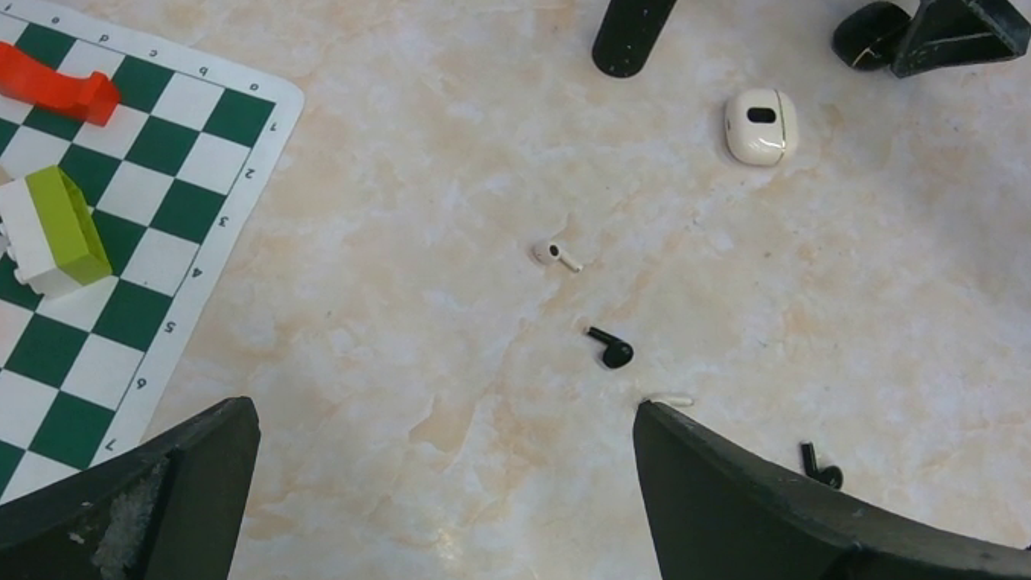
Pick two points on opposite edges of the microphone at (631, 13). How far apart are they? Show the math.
Actual span ≈ 3.7 cm
Opposite edges: (609, 4), (662, 28)
Apparent span = sqrt((662 - 609)^2 + (28 - 4)^2) = 58 px
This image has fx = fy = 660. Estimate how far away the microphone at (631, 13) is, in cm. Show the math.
Depth = focal length * actual span / apparent span = 660 * 3.7 / 58 = 42.1 cm
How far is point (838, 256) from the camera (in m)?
0.426
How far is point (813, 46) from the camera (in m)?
0.474
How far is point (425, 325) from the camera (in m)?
0.401
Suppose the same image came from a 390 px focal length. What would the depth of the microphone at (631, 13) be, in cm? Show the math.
Depth = focal length * actual span / apparent span = 390 * 3.7 / 58 = 24.9 cm
